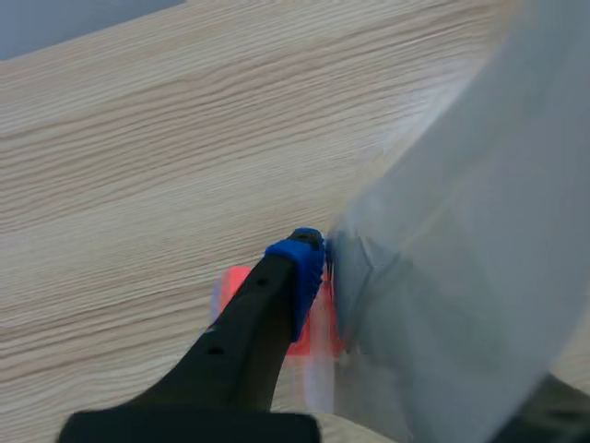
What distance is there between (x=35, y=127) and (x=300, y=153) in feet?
0.615

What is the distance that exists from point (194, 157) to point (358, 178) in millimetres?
97

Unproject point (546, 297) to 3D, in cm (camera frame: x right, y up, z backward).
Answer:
(11.4, -3.2, -16.4)

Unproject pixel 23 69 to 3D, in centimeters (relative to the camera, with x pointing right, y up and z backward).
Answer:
(-20.4, 11.8, -26.7)

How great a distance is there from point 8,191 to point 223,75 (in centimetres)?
15.7

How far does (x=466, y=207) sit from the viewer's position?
191mm

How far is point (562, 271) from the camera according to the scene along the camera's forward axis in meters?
0.166

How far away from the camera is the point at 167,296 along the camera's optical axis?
0.190 meters

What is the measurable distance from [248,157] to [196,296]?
0.272 feet

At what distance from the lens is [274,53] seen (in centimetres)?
23.1

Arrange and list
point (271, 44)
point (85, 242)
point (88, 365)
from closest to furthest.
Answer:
point (88, 365) < point (85, 242) < point (271, 44)

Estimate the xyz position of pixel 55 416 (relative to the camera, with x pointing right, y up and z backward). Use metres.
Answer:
(-0.121, -0.094, -0.179)

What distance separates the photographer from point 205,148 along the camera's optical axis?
8.51 inches

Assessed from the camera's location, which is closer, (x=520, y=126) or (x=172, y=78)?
(x=520, y=126)

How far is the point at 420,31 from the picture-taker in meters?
0.217

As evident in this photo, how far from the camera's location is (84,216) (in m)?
0.215

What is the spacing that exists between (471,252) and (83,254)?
8.33 inches

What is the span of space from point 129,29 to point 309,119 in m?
0.161

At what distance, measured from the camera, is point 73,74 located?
10.10 inches

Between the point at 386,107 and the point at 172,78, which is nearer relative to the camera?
the point at 386,107

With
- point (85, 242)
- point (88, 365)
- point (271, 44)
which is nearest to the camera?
point (88, 365)

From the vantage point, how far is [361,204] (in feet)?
0.635

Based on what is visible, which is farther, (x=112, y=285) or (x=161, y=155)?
(x=161, y=155)
